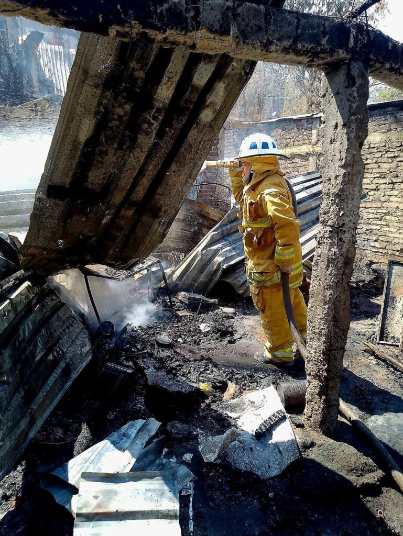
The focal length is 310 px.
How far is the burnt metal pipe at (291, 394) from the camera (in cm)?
305.7
